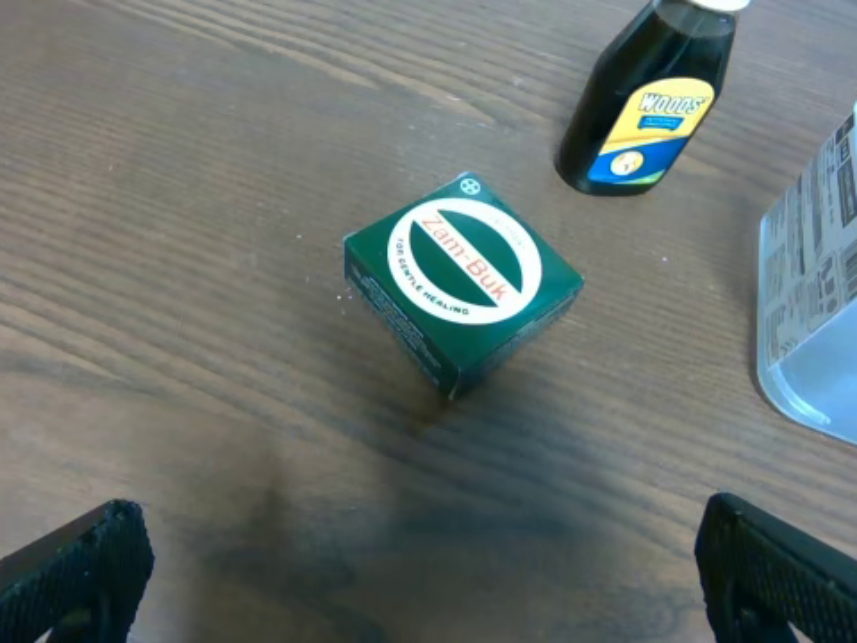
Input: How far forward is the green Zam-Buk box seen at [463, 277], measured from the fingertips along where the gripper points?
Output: Roughly 12.0 cm.
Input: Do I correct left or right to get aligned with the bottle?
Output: Right for the bottle.
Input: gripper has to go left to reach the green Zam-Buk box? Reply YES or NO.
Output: NO
